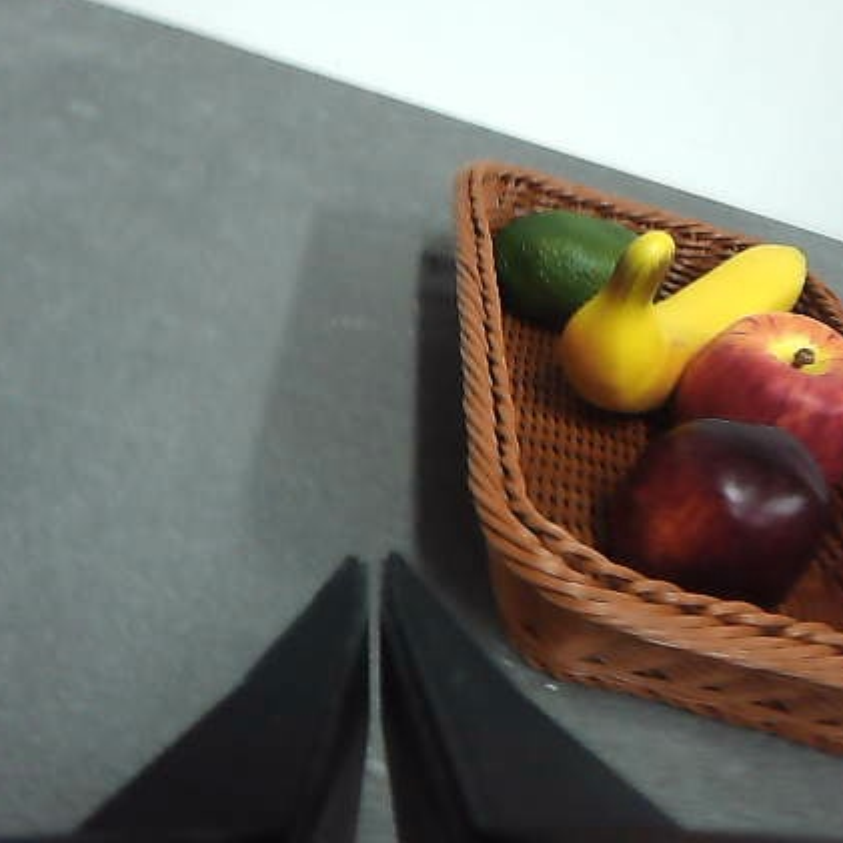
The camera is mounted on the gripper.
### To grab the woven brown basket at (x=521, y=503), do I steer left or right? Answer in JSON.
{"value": "right"}

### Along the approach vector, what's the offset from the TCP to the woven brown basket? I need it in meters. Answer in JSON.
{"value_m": 0.102}

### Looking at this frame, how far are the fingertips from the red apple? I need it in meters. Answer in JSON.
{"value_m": 0.250}

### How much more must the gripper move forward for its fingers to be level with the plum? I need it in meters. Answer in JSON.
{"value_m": 0.130}

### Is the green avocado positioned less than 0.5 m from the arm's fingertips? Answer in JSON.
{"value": true}

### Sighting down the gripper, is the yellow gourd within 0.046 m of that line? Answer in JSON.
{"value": false}

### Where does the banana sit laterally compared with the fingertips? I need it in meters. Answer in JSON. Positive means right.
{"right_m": 0.157}

